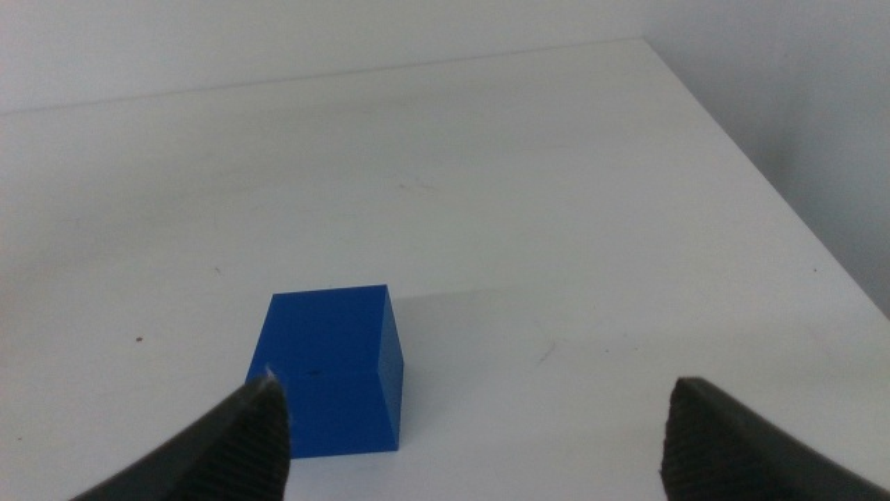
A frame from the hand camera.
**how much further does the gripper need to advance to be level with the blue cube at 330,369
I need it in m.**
0.11

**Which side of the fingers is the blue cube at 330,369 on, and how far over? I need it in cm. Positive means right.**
-5

